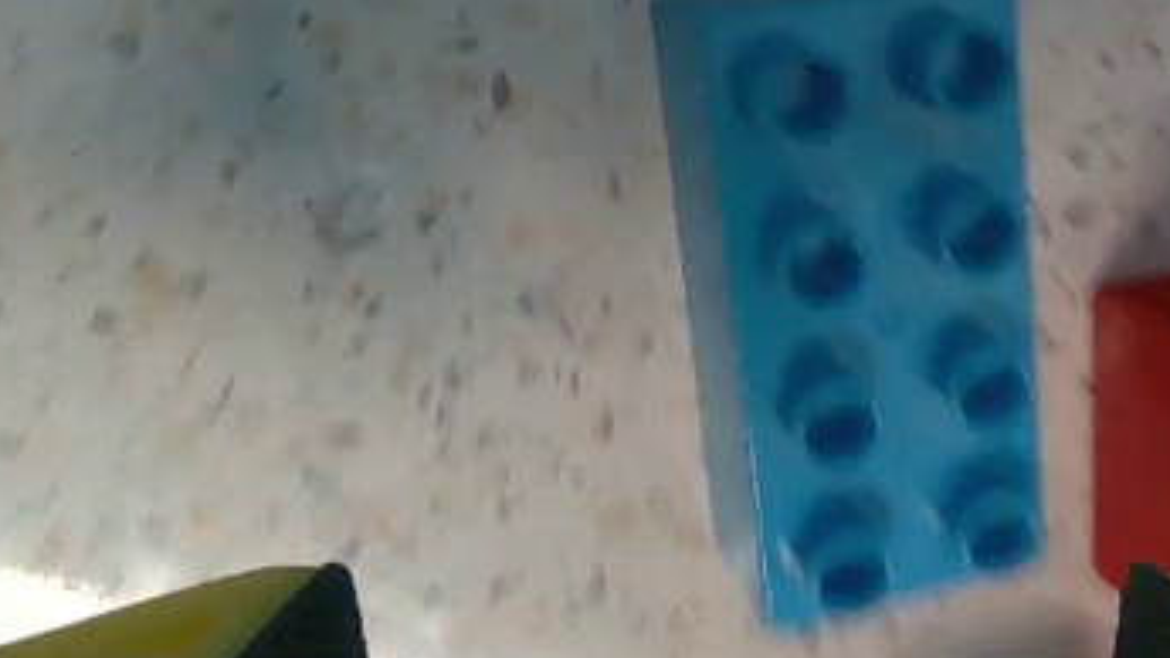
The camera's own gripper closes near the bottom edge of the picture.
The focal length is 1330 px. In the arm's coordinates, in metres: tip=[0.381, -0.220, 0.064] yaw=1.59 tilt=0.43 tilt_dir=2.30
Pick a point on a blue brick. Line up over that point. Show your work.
Blue brick: at (859, 296)
Spot straight below the gripper: (583, 384)
Gap right in the picture ≈ 0.022 m
Gap up in the picture ≈ 0.014 m
Picture right, in the arm's axes = (cos(yaw), sin(yaw)) = (cos(1.59), sin(1.59)) = (-0.019, 1.000)
Picture up, in the arm's axes = (-sin(yaw), cos(yaw)) = (-1.000, -0.019)
Move = gap right * picture right + gap up * picture up = 0.022 * (-0.019, 1.000) + 0.014 * (-1.000, -0.019) = (-0.014, 0.022) m
New position = tip + move = (0.381, -0.220) + (-0.014, 0.022) = (0.367, -0.198) m
Length of the move = sqrt((-0.014)^2 + 0.022^2) = 0.026 m
Lined up before the move (within 0.02 m)? 0.026 >= 0.02, so no
